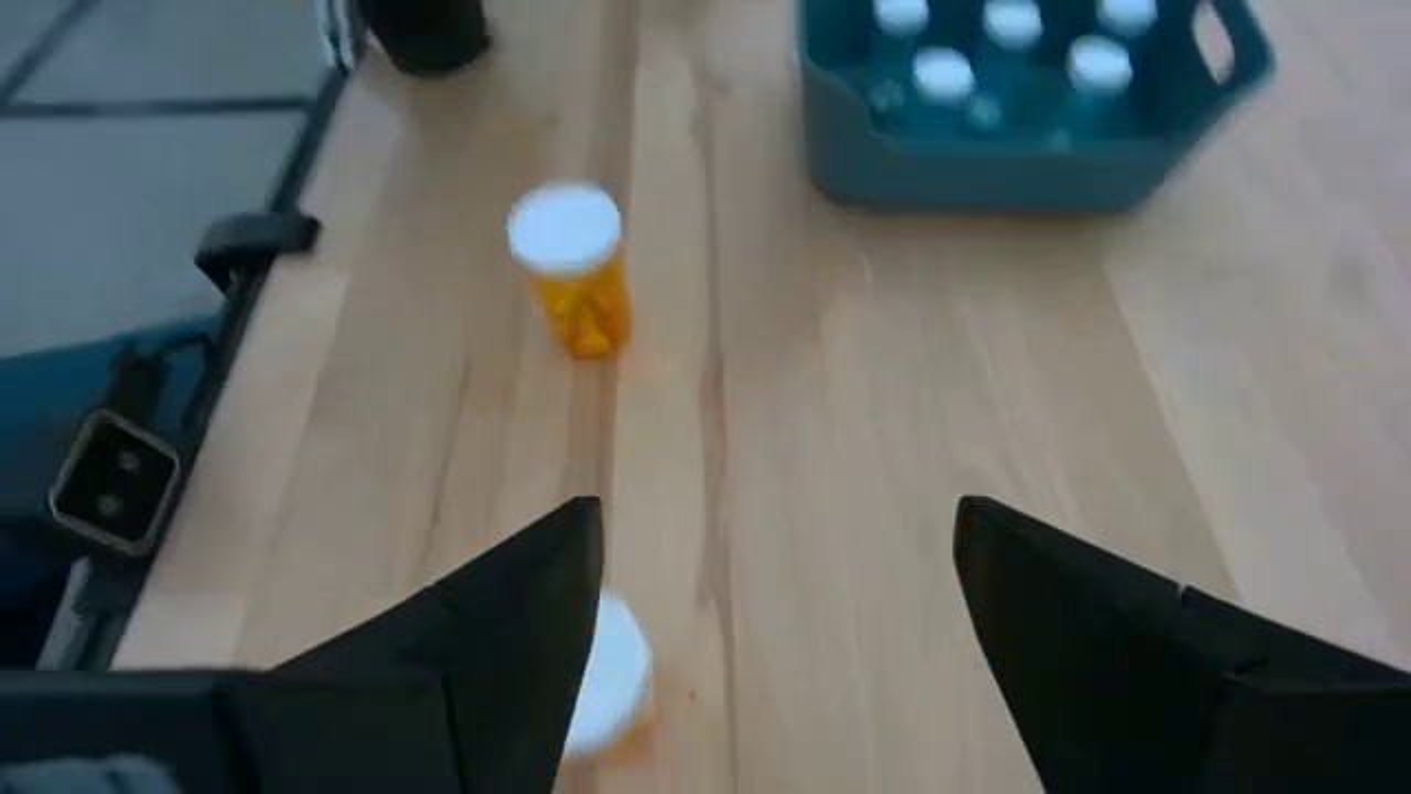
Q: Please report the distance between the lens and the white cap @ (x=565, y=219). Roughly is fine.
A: 28 cm.
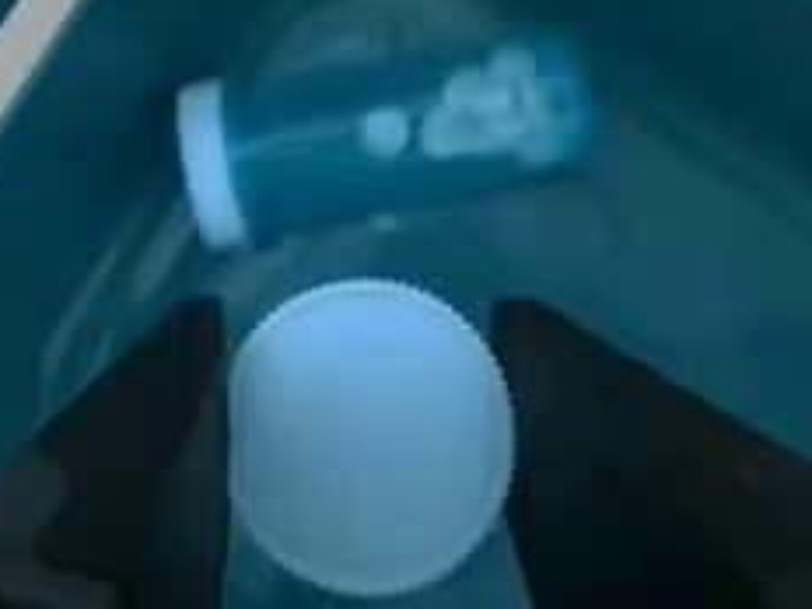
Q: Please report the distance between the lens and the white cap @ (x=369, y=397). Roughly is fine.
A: 10 cm.
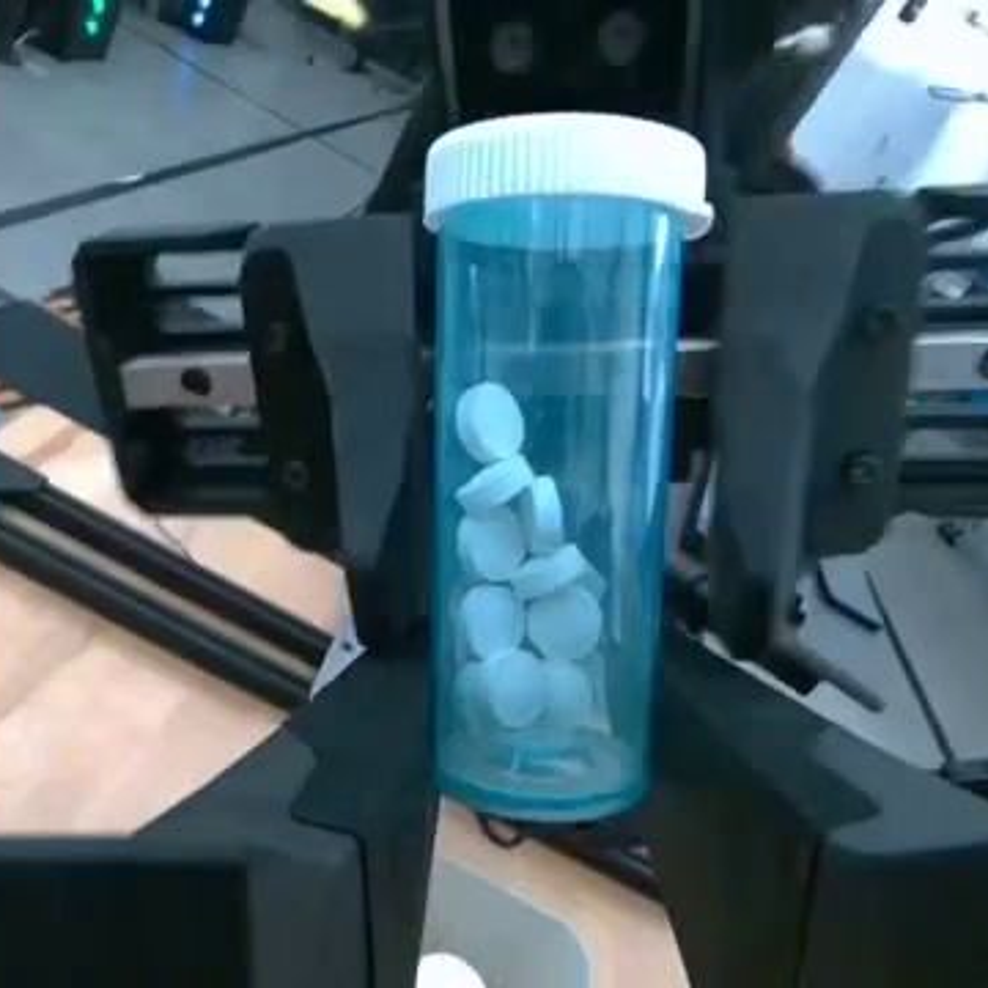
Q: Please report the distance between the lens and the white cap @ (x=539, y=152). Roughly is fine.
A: 9 cm.
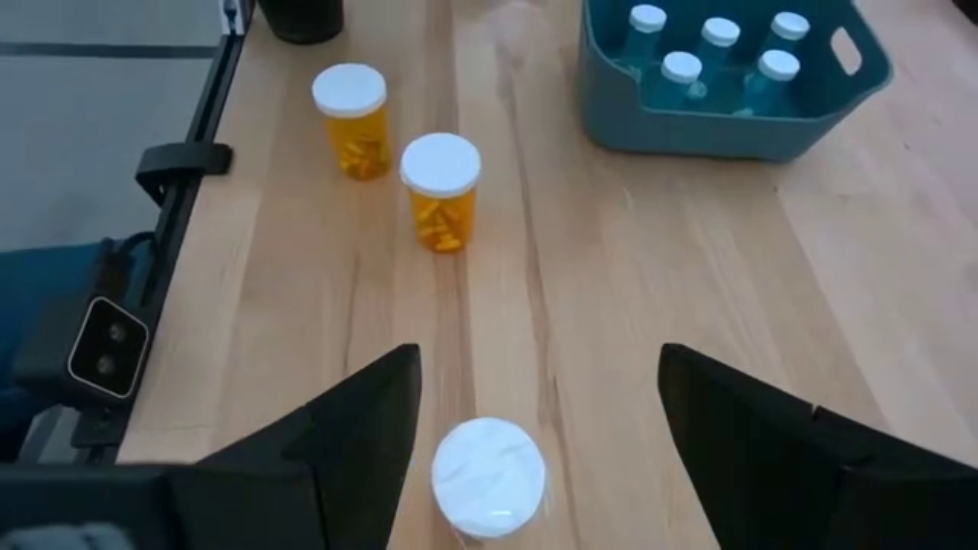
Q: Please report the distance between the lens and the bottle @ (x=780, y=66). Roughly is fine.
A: 34 cm.
